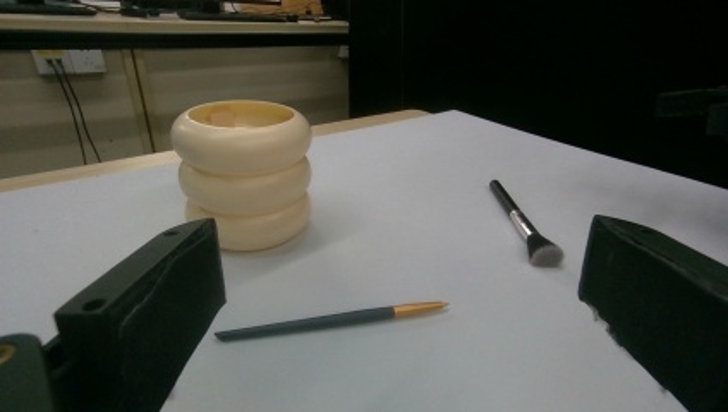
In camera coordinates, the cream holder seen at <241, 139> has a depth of 24.8 centimetres.
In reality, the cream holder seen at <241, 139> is 9.5 centimetres wide.
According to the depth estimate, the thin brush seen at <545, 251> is 30.0 centimetres from the camera.
